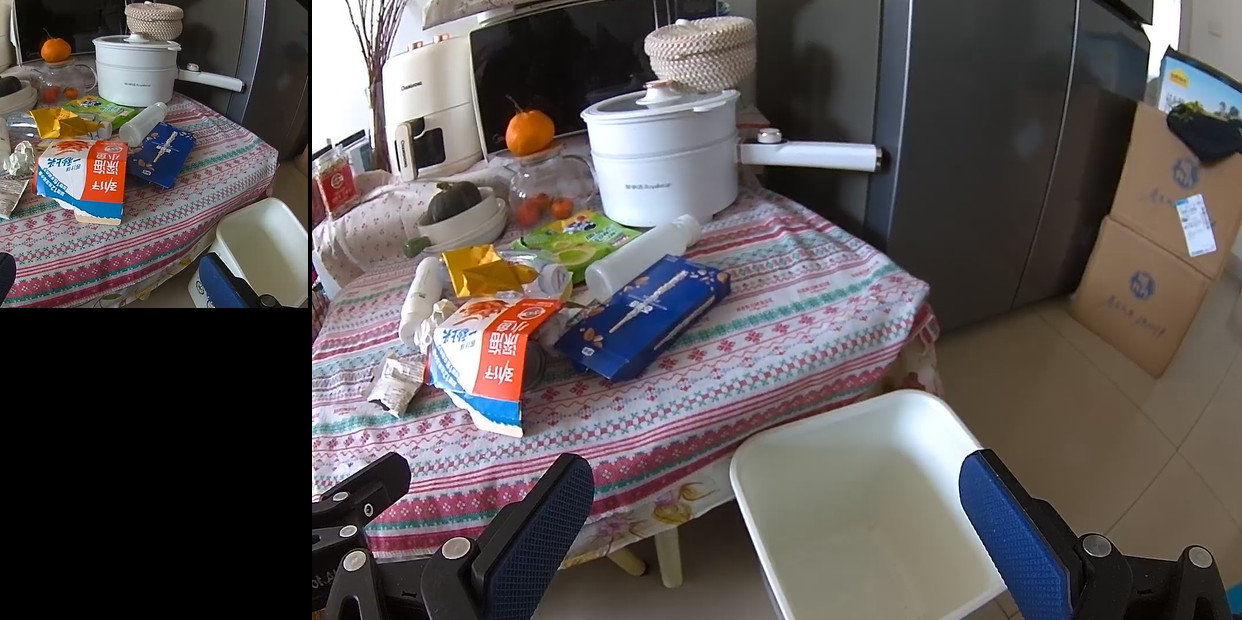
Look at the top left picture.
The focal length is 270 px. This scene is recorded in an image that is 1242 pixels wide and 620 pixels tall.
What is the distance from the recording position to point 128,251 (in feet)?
0.847

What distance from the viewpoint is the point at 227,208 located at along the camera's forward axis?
0.357 meters

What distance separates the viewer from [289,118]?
2.779ft

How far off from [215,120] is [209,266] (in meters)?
0.545

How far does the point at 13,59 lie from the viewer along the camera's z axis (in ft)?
2.137

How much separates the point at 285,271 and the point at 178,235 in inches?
14.18

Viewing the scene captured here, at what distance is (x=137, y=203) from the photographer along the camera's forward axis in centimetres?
32.5

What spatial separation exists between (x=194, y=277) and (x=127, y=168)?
0.317 m

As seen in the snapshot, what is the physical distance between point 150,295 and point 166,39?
2.297ft

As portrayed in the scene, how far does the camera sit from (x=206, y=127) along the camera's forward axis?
55.7 cm

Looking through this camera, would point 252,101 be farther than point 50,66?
Yes

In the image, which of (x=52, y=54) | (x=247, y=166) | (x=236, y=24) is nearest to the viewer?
(x=247, y=166)

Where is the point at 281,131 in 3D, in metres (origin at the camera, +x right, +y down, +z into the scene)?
(0.572, -0.124, 0.869)

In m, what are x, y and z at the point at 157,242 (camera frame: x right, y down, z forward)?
(0.008, 0.115, 0.277)

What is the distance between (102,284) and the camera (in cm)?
23.5

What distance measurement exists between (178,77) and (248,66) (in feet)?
0.750

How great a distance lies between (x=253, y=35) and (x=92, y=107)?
523 millimetres

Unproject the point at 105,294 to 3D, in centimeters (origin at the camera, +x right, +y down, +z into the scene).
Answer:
(-5.7, 18.0, 23.9)

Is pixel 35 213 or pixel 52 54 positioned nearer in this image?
pixel 35 213

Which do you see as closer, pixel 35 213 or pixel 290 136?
pixel 35 213

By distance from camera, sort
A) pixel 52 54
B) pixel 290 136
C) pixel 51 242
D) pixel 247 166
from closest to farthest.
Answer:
pixel 51 242 → pixel 247 166 → pixel 52 54 → pixel 290 136

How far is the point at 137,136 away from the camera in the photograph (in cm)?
42.3

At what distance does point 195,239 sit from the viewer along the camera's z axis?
0.317m
